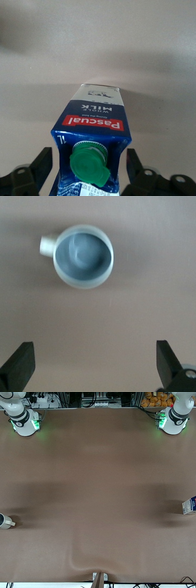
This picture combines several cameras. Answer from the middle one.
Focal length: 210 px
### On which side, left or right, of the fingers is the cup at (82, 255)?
Left

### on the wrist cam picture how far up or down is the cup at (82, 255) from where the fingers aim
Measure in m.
0.057m up

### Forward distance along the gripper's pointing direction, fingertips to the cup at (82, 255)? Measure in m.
0.213m

